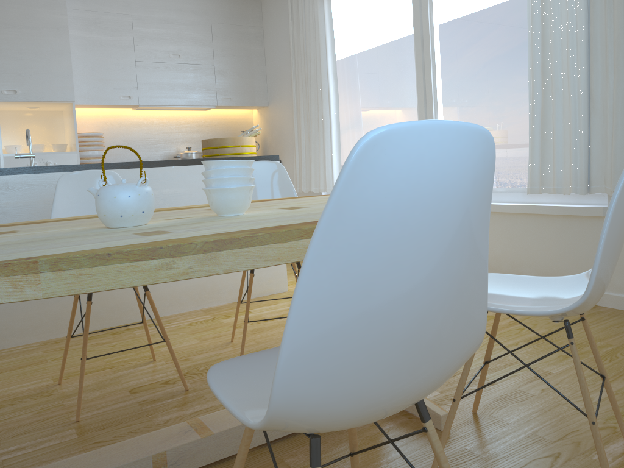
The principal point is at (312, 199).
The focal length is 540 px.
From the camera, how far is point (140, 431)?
1.82 meters

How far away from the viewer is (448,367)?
0.88m

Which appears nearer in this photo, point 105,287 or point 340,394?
point 340,394

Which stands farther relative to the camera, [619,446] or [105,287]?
[619,446]

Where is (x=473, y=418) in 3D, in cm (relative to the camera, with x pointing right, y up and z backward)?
(52, -71, -176)

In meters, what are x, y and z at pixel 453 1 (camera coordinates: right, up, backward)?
(0.98, 1.38, -3.74)

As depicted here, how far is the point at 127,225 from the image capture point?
1.36m

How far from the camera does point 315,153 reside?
4.99 m

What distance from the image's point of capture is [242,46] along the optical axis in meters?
5.73

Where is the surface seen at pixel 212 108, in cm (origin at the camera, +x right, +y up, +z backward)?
(-104, 96, -568)

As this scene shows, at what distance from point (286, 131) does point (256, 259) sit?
184 inches

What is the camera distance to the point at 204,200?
342cm

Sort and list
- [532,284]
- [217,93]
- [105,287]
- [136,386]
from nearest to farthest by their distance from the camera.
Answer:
[105,287], [532,284], [136,386], [217,93]

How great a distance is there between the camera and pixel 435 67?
391cm

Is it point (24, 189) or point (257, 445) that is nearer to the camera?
point (257, 445)

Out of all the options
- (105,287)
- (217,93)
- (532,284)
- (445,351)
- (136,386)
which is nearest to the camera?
(445,351)

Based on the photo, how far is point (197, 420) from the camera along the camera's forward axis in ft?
5.43

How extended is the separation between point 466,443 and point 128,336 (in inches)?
77.2

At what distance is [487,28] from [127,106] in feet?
11.2

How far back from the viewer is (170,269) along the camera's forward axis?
97cm

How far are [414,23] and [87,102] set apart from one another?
2.98 m

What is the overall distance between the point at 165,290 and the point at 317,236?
282 centimetres

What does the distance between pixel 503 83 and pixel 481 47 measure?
1.00ft
